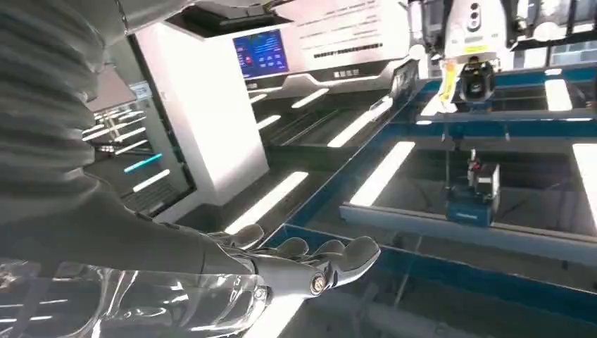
> Report the depth value at the point at x=477, y=48.
1. 5.2 feet
2. 8.1 feet
3. 12.4 feet
1
> Where along the depth axis is the point at x=462, y=29, counting from the camera?
1. 16.4 feet
2. 11.2 feet
3. 5.2 feet
4. 7.7 feet
3
> the depth at the point at x=496, y=33?
1. 5.0 feet
2. 2.9 feet
1
> Which is the far one, the point at x=491, y=25 or the point at x=479, y=212?
1. the point at x=479, y=212
2. the point at x=491, y=25
1
> Give me the depth of the point at x=456, y=44.
1. 5.4 feet
2. 2.9 feet
3. 1.6 feet
1
> How far is the point at x=438, y=39 from me, looking through this camera?
1. 2.6 feet
2. 5.7 feet
3. 1.2 feet
4. 0.6 feet
2
